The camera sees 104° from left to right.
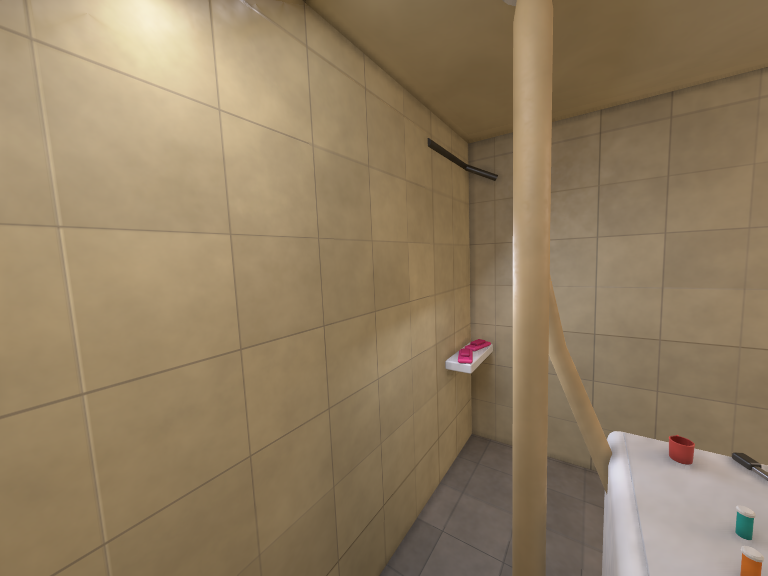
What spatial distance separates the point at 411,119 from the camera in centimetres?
149.5

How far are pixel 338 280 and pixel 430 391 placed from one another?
1.01 metres

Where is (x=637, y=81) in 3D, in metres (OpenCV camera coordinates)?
(1.234, -1.005, 1.455)

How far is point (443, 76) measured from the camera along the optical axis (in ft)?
4.43

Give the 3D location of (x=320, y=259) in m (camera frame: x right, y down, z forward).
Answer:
(-0.215, -0.097, 1.013)

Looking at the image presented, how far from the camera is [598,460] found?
1.06m

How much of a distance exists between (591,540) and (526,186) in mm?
1761

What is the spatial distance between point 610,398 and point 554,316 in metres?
1.19

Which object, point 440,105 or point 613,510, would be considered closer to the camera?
point 613,510

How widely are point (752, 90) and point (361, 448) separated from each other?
242.9 cm

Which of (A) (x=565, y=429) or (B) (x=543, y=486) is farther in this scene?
(A) (x=565, y=429)

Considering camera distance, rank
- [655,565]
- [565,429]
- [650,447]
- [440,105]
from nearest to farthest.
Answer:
[655,565]
[650,447]
[440,105]
[565,429]

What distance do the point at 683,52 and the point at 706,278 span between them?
3.526 feet

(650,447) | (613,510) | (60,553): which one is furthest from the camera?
(650,447)

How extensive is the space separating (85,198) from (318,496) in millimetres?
1055

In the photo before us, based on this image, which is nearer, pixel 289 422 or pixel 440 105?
pixel 289 422

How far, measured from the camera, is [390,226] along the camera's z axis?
1.36 m

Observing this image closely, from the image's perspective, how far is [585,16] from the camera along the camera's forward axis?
1037 mm

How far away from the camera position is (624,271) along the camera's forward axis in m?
1.75

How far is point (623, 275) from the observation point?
5.742 ft

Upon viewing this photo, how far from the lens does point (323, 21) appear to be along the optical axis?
100.1 cm

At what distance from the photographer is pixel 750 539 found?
0.70m

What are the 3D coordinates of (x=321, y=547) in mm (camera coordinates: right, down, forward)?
(-219, 909, 1047)
